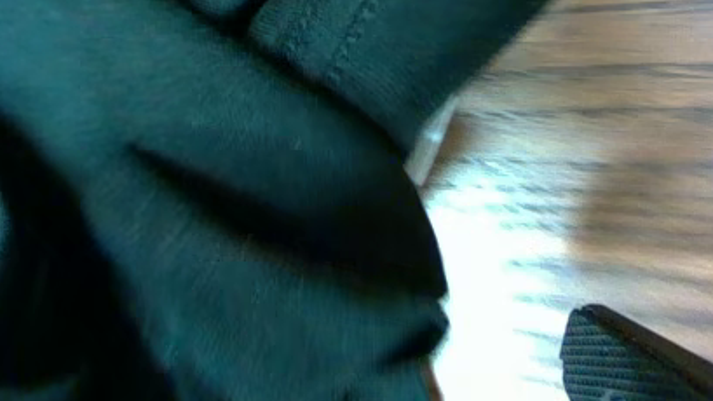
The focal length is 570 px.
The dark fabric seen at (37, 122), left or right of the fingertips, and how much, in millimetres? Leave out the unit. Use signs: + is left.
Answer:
45
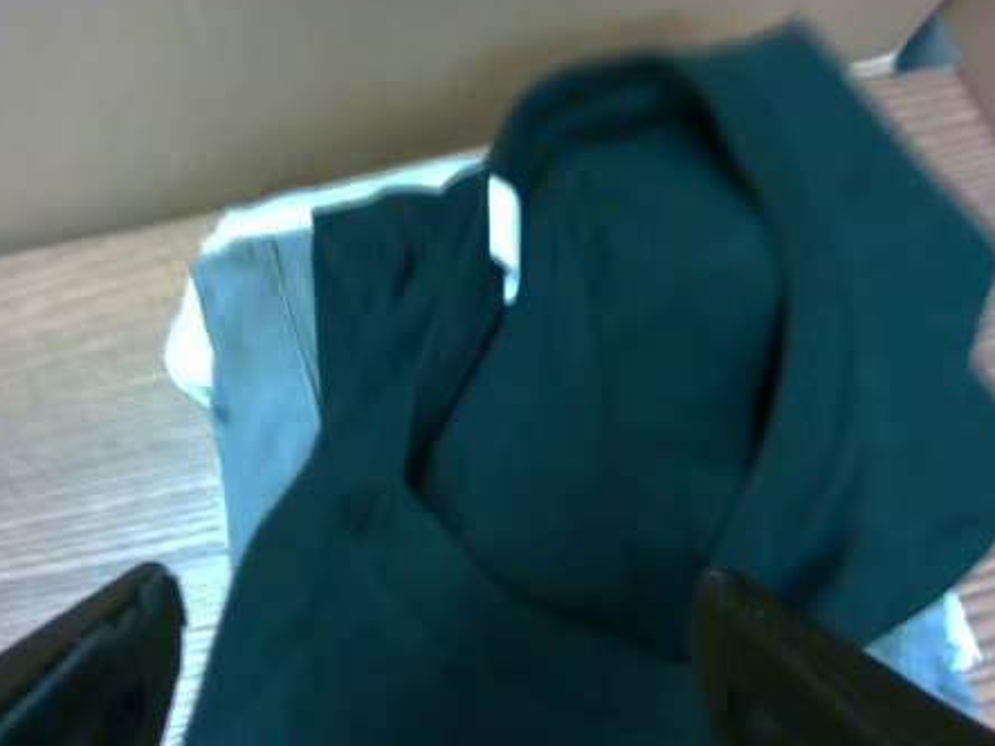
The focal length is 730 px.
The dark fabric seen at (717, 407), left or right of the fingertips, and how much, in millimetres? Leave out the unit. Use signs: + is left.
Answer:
-83
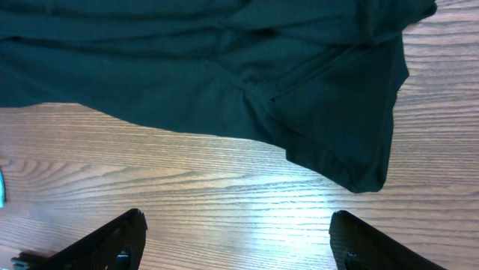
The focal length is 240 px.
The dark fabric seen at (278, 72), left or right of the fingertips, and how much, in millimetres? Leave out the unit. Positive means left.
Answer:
-41
